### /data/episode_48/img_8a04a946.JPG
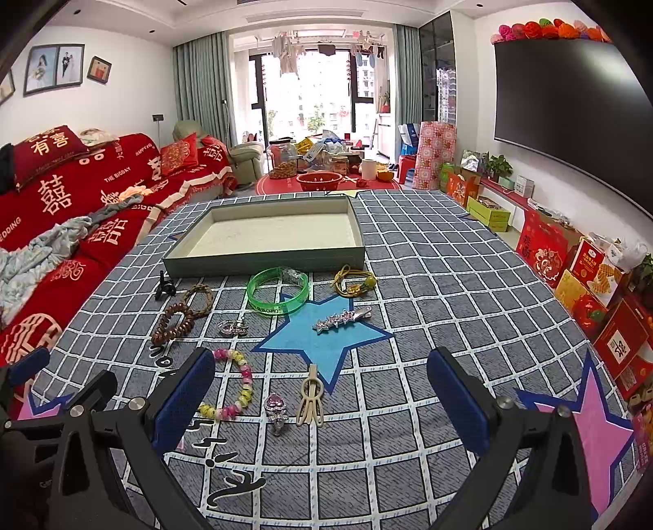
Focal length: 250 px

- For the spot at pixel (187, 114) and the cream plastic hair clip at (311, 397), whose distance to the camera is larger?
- the spot at pixel (187, 114)
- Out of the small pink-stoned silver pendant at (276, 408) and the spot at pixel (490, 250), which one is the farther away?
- the spot at pixel (490, 250)
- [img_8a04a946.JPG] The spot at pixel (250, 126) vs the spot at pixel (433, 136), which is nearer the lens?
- the spot at pixel (433, 136)
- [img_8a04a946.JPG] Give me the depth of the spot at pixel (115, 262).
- approx. 0.78 meters
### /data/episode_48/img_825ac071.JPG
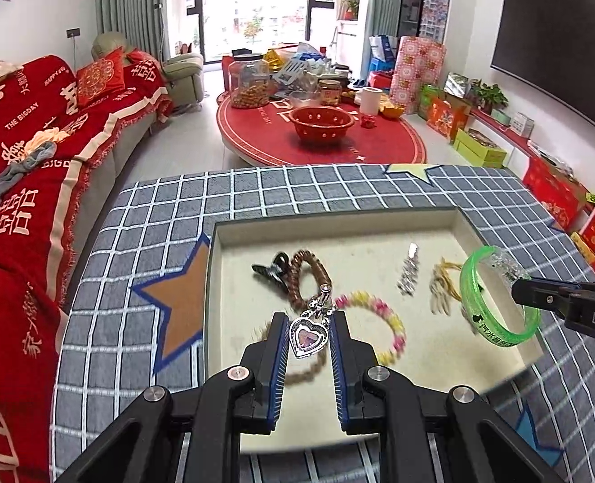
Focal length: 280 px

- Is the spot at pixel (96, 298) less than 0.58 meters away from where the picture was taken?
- yes
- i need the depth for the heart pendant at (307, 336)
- approx. 0.12 meters
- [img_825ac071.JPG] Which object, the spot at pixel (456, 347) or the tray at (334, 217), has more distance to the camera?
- the tray at (334, 217)
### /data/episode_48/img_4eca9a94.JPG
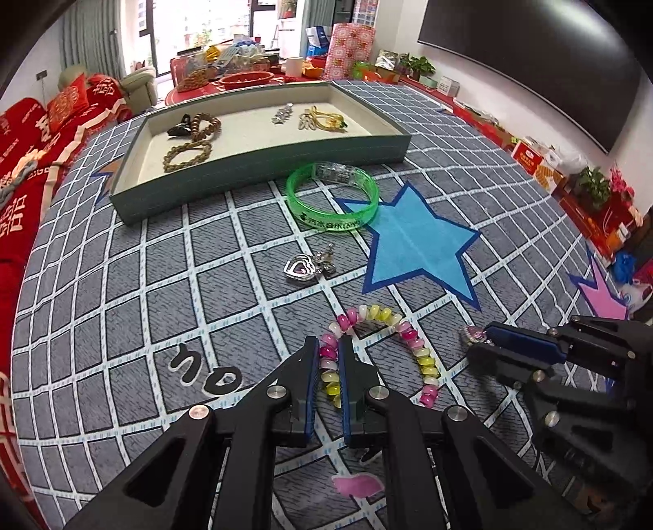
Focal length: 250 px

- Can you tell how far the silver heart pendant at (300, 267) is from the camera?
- approx. 0.16 meters
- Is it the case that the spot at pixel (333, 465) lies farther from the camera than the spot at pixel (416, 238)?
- no
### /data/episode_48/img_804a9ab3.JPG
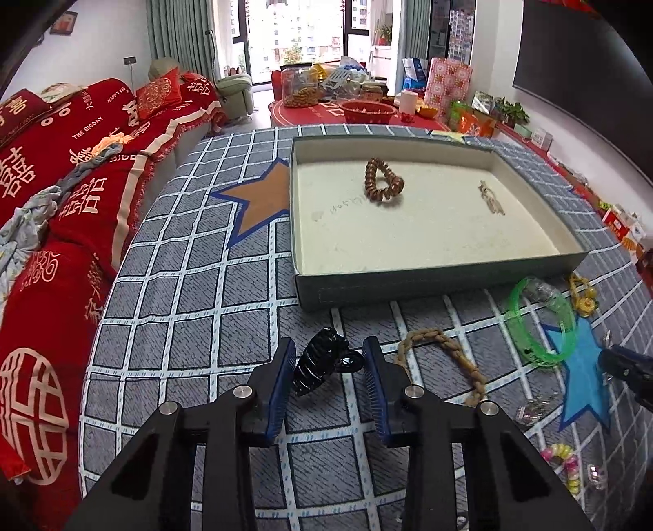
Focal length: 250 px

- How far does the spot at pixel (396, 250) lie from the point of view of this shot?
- approx. 0.19 meters
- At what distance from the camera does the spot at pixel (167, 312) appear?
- approx. 0.16 meters
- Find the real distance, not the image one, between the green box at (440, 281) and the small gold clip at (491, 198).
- approx. 0.18 meters
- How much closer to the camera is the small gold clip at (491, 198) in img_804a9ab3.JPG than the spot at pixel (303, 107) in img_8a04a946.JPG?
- 3.60 meters
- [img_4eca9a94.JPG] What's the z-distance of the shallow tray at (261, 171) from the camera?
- approx. 0.19 meters
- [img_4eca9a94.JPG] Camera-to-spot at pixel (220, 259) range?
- approx. 0.16 meters
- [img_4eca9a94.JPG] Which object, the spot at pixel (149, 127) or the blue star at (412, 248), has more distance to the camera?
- the spot at pixel (149, 127)
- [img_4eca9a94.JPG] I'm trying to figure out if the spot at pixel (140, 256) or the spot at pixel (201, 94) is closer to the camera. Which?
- the spot at pixel (140, 256)
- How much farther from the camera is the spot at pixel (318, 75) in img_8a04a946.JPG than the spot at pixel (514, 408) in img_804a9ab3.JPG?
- 3.33 meters
